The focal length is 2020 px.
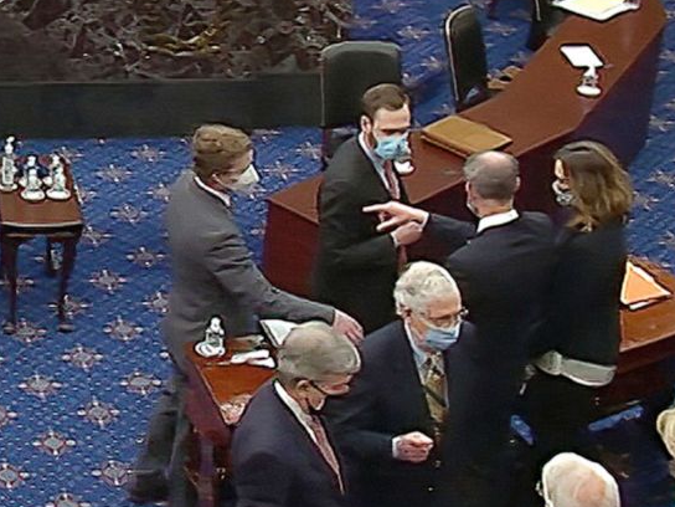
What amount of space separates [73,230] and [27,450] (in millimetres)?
1070

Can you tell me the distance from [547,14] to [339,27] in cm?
116

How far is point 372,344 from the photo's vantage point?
592cm

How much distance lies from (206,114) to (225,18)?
1.65ft

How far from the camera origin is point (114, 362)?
8.29m

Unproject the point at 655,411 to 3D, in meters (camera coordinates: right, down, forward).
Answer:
(1.22, 0.61, 7.69)

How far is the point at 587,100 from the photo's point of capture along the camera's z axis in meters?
9.09

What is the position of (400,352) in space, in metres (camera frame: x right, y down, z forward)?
(0.18, 0.29, 5.91)

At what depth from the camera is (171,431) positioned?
284 inches

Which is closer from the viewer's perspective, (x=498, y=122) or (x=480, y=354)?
(x=480, y=354)

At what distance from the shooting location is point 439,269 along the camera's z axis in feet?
19.6

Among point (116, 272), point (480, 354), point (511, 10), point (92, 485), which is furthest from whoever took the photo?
point (511, 10)

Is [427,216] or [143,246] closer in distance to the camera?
[427,216]

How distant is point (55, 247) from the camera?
904cm

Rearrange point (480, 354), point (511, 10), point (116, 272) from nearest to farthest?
point (480, 354)
point (116, 272)
point (511, 10)

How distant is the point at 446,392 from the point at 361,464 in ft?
1.26

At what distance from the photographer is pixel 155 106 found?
10125 millimetres

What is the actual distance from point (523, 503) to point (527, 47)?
4.78m

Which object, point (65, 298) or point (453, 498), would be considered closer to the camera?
point (453, 498)

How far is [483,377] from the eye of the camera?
6.30 metres

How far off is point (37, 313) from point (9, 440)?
3.19 ft

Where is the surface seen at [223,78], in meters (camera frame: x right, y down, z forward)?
(-0.57, -0.88, 10.21)

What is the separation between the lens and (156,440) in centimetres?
726
